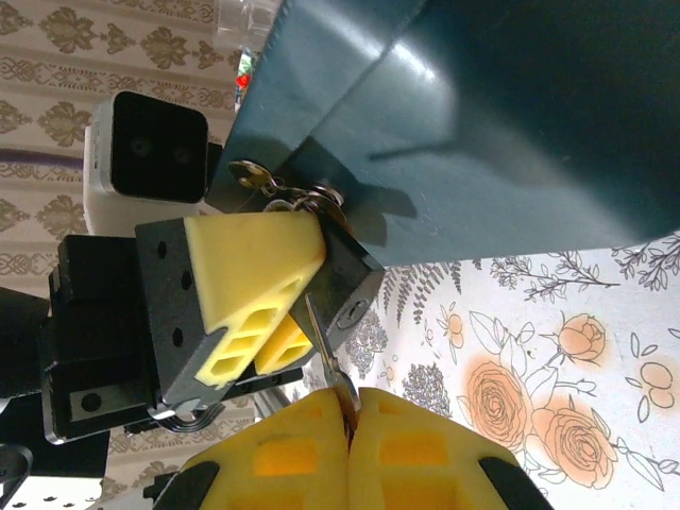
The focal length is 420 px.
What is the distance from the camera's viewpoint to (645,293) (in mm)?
128

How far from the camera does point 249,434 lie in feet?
0.235

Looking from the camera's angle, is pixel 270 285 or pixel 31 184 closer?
pixel 270 285

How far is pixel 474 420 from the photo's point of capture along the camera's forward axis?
20.1 cm

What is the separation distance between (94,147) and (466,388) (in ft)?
0.660

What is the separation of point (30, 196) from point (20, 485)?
1.766 feet

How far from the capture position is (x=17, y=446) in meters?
0.207

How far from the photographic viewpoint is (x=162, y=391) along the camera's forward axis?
5.03 inches

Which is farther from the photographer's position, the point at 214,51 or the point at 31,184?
the point at 214,51

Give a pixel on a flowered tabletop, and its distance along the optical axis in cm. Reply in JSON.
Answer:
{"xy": [553, 352], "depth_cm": 16.0}

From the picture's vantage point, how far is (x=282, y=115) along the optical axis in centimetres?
9.3

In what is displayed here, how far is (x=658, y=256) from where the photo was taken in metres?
0.125

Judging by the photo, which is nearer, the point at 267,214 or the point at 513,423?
the point at 267,214

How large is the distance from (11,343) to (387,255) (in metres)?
0.166

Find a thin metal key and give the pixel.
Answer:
(321, 344)

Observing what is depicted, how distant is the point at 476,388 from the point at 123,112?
19.6 cm

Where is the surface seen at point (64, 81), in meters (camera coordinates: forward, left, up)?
(0.620, 0.422, 0.262)

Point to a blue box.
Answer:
(510, 118)

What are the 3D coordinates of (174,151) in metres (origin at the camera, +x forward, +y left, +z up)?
(0.177, 0.072, 0.044)

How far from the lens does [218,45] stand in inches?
21.08

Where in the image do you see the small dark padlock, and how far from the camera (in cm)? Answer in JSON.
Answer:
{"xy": [351, 278], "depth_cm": 11.5}
